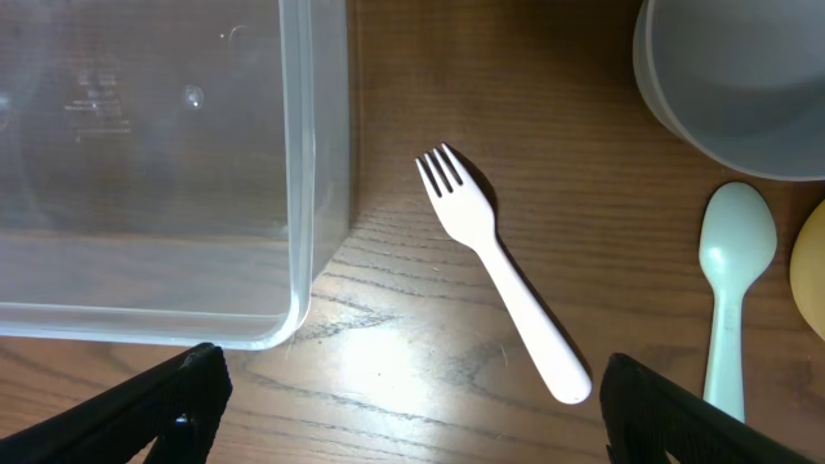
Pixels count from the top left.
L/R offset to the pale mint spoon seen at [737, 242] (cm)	right by 15.8
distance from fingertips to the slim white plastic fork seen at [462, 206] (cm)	13.1
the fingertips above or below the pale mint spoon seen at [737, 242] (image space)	below
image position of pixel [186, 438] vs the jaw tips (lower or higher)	lower
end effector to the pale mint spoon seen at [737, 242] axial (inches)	4.3
